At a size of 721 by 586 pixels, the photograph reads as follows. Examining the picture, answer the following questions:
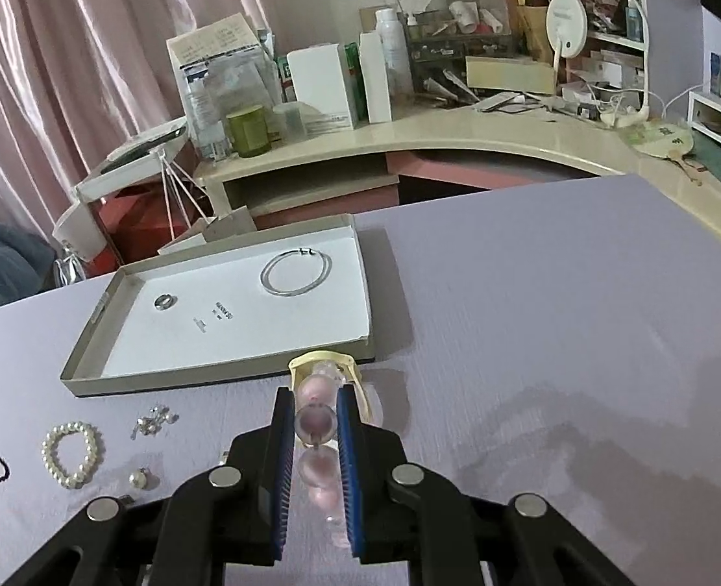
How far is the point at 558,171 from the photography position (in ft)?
2.135

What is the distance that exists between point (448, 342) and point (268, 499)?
25.3cm

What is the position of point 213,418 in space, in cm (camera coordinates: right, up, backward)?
(-11.2, -9.7, -28.4)

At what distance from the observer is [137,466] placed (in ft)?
0.828

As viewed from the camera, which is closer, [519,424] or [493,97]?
[519,424]

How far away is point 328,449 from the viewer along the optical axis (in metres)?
0.127

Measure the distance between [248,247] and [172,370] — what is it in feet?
0.629

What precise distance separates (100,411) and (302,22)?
105.0 cm

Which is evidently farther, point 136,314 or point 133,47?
point 133,47

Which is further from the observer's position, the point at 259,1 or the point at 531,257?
the point at 259,1

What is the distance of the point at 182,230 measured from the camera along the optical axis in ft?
2.468

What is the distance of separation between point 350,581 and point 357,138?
0.746m

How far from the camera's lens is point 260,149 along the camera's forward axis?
761 millimetres

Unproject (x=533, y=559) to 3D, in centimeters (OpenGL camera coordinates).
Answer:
(3.1, -4.5, -5.3)

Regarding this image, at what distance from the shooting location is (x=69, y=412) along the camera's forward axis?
11.82 inches

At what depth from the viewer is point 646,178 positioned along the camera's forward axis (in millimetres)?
495

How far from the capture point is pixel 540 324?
0.307 meters
